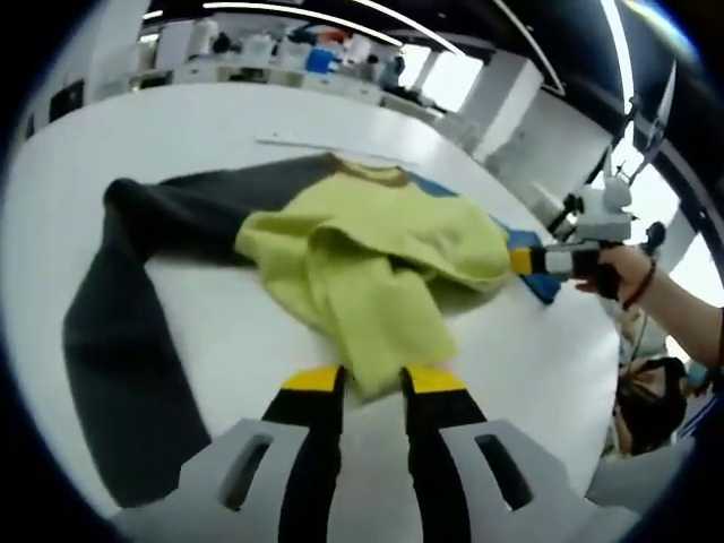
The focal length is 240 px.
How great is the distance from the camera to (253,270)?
14.1 centimetres

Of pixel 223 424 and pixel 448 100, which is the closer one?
pixel 223 424

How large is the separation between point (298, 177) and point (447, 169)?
1.246 feet

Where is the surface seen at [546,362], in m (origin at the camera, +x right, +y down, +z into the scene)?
(0.183, 0.101, 0.186)

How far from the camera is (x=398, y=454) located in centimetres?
9.7

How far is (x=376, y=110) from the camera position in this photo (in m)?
0.742

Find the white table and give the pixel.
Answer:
[170, 146]

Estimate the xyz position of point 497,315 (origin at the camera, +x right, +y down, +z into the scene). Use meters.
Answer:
(0.120, 0.047, 0.204)

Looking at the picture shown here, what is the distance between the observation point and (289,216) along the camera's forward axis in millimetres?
148

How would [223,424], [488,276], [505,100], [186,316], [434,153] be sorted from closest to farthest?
[223,424]
[186,316]
[488,276]
[434,153]
[505,100]

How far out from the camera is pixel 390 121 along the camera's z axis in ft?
2.160

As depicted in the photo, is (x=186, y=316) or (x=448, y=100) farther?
(x=448, y=100)

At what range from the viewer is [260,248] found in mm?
136

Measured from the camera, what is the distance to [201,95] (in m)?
0.369

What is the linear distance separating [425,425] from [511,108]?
182.09 inches

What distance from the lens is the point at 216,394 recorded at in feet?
0.281

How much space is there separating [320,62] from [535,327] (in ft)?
7.918

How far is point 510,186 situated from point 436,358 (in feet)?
15.923
